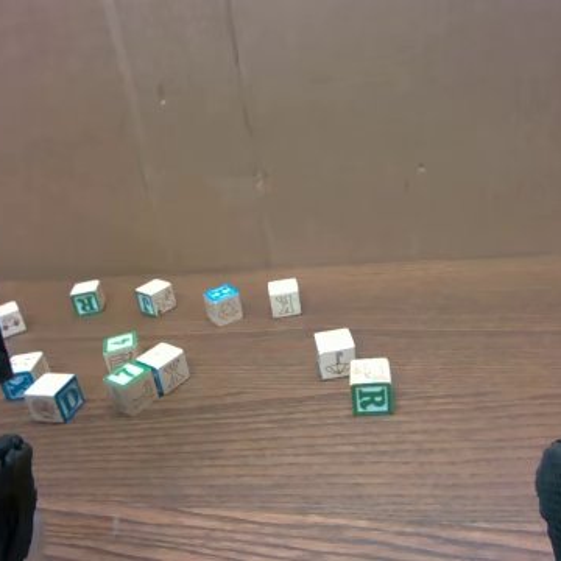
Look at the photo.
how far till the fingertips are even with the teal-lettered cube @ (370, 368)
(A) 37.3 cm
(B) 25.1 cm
B
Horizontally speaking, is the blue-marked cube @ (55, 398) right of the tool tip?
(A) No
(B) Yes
A
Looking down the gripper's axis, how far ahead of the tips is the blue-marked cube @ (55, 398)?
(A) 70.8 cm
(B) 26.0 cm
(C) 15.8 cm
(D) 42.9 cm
B
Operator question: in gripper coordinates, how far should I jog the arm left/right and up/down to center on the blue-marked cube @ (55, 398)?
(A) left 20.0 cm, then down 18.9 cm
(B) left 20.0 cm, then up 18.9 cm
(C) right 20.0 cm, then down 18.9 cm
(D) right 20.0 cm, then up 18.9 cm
A
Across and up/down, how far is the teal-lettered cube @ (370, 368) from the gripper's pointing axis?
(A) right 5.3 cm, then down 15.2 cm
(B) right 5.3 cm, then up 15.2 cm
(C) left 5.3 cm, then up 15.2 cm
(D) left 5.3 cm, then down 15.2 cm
A
